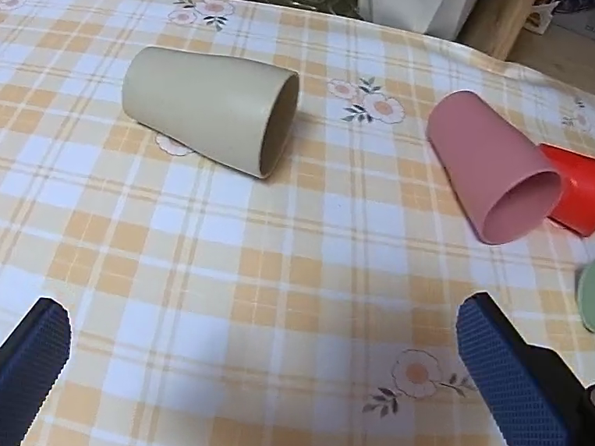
If the beige cup at (208,118) stays put and the smaller red cup at (584,189) is nudged sideways toward it, is the smaller red cup at (584,189) nudged right or left? Answer: left
If this photo were flipped top to bottom, would the smaller red cup at (584,189) appear to the right or left of the beige cup at (208,118)? Answer: right
Which side should I shove the pink cup at (485,174) from, right or left, so it slides out of the frame across the closer side edge? Answer: left
